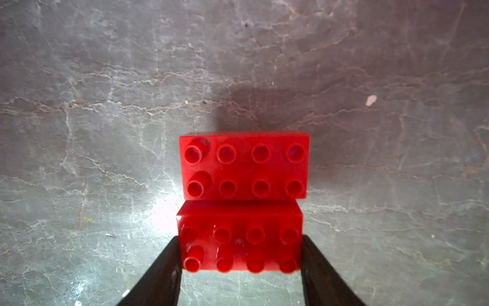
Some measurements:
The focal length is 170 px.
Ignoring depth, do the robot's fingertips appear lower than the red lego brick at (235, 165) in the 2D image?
yes
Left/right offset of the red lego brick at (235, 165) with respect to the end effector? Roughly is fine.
4 mm left
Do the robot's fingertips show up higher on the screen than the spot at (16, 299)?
yes
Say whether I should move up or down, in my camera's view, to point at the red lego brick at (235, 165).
up
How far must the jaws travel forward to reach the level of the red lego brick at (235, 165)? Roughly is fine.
9 mm
